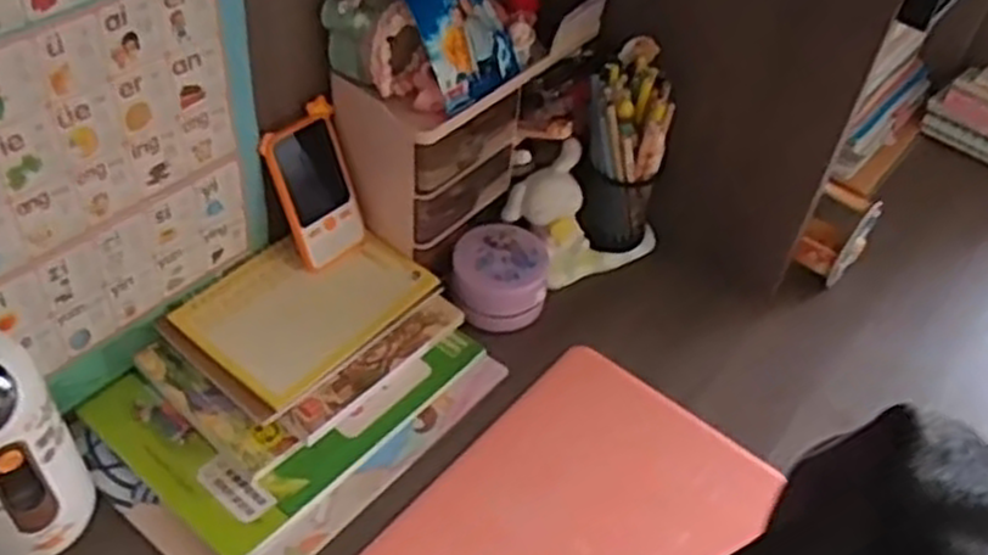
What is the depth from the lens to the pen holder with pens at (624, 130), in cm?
79.1
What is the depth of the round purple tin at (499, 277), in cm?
78.5
